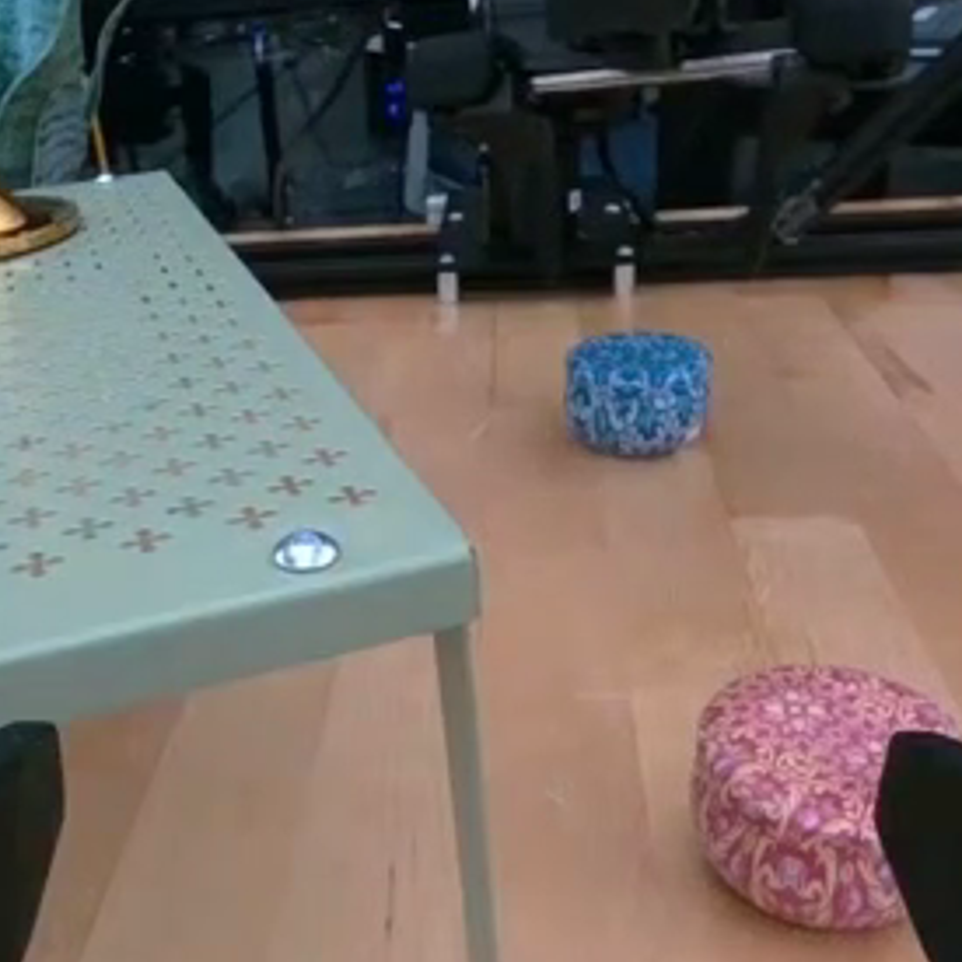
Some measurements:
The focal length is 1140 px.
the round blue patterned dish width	6.0 cm
